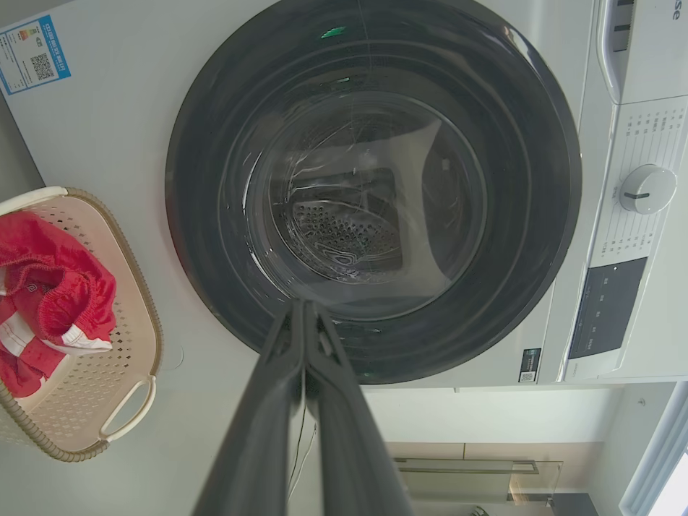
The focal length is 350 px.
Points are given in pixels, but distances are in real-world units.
The vector from point column 538, row 71 to point column 517, row 332 has a length of 29 centimeters.
The camera sees point column 372, row 97 at a depth of 41 centimeters.
The estimated distance from point column 436, row 50 to point column 204, row 113 is 24 centimeters.
Seen from the camera, of point column 436, row 50 and point column 517, row 332 the further one is point column 517, row 332.
Of point column 426, row 204 and point column 538, row 71, the one with the larger depth is point column 426, row 204.
The straight-line distance between point column 153, row 241 and point column 372, row 97 is 32 centimeters.
Of point column 204, row 113 and point column 153, row 241, the camera is farther from point column 153, row 241.
